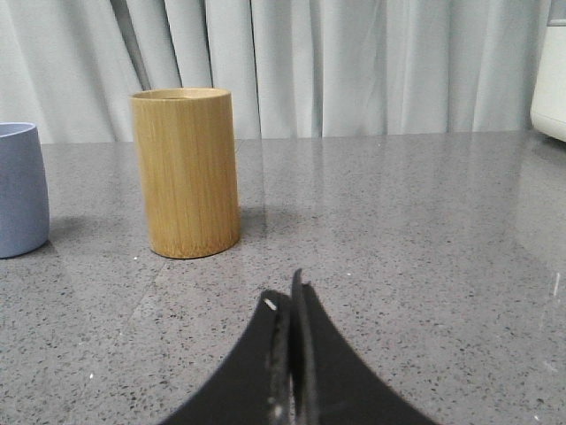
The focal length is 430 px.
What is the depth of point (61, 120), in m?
0.787
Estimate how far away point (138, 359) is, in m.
0.252
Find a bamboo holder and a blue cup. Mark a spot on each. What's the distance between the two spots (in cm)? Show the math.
Bamboo holder: pixel (184, 173), depth ≈ 33.6 cm
Blue cup: pixel (22, 188), depth ≈ 36.4 cm
Offset across the image ≈ 14.0 cm
Depth offset = 36.4 − 33.6 = 2.8 cm
Straight-line distance = √(offset across the image² + depth offset²) = √(14.0² + 2.8²) = 14.3 cm
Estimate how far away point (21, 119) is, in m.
0.795
